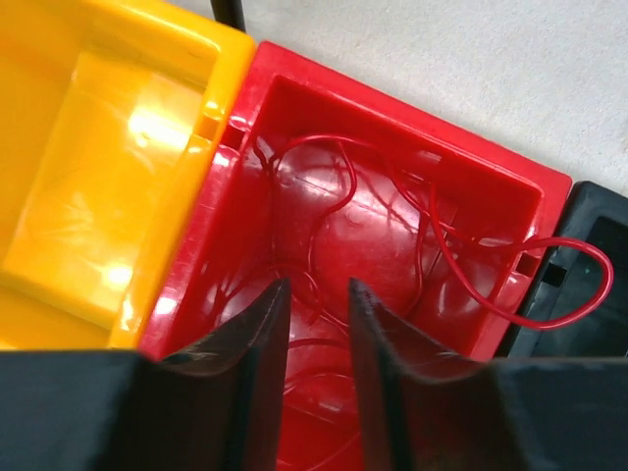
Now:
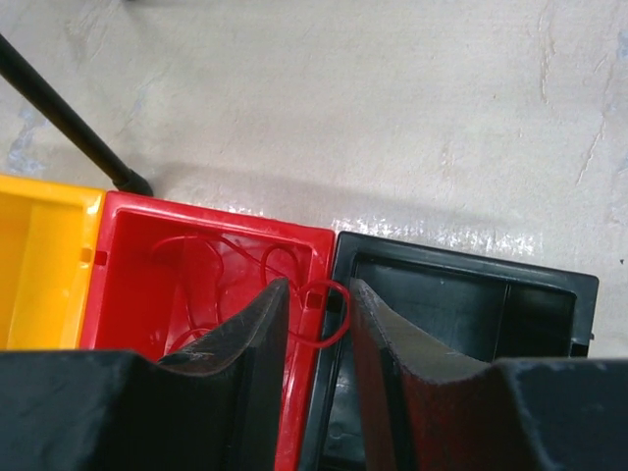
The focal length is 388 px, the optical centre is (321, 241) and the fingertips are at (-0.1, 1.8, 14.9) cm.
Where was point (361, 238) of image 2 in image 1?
[612, 197]
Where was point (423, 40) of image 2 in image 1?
out of view
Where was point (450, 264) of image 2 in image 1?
out of view
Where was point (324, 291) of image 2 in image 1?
[542, 255]
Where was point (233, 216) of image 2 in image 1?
[443, 126]
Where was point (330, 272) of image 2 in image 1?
[555, 231]
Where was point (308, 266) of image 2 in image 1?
[529, 217]
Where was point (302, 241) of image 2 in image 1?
[532, 183]
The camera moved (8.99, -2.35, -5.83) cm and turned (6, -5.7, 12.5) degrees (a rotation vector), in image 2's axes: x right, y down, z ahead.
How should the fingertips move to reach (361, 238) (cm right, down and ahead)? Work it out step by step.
In image 1: (612, 197)
Lens distortion: small
Without the rotation = (612, 197) rotated by (-6, 5.7, -12.5) degrees = (658, 165)
Parallax in x = 658 - 361 = 297 px
Pixels from centre = 658 - 321 = 337 px
Depth = (focal length × move right - pixels from centre × move ahead) / parallax = (388 × 8.99 - 337 × (-5.83)) / 297 = (3488.12 - (-1964.71)) / 297 = 5452.83 / 297 = 18.4 cm
Right of the camera = (x - centre x) × depth / focal length = (361 - 321) × 18.4 / 388 = 1.9 cm
Down from the camera = (y - centre y) × depth / focal length = (238 - 241) × 18.4 / 388 = -0.1 cm
From the fingertips = (right, down, depth) - fingertips = (1.9, -0.1, 18.4) - (-0.1, 1.8, 14.9) = (2.0, -1.9, 3.5) cm
Between the fingers? no
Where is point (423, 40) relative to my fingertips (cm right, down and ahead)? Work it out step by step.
In image 1: out of view, so can't triangulate
Depth ≈ 26.0 cm
Right of the camera = (x - centre x) × depth / focal length = (423 - 321) × 26.0 / 388 = 6.8 cm
Down from the camera = (y - centre y) × depth / focal length = (40 - 241) × 26.0 / 388 = -13.5 cm
From the fingertips = (right, down, depth) - fingertips = (6.8, -13.5, 26.0) - (-0.1, 1.8, 14.9) = (6.9, -15.3, 11.1) cm
Between the fingers? no
